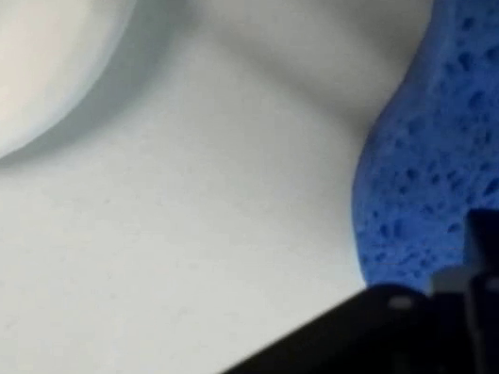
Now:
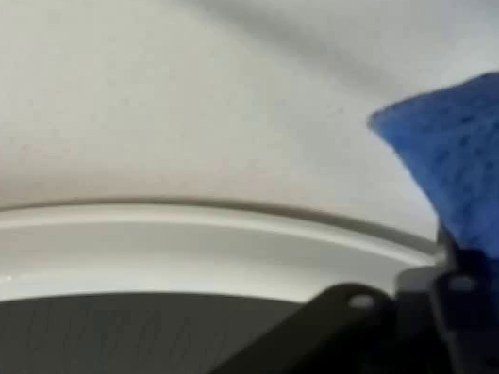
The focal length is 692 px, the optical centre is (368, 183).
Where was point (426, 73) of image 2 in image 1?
out of view
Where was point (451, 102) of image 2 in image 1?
moved
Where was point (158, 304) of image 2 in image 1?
out of view
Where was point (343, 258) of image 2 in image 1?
out of view
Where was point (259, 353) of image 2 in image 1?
on the gripper
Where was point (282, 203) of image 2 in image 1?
out of view
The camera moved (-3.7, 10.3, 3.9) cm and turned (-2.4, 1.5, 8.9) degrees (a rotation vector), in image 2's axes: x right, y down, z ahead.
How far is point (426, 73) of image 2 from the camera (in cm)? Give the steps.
In image 1: out of view, so can't triangulate
Depth ≈ 21.3 cm
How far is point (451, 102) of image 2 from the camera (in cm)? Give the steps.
In image 1: it moved, so can't triangulate
Depth ≈ 14.3 cm
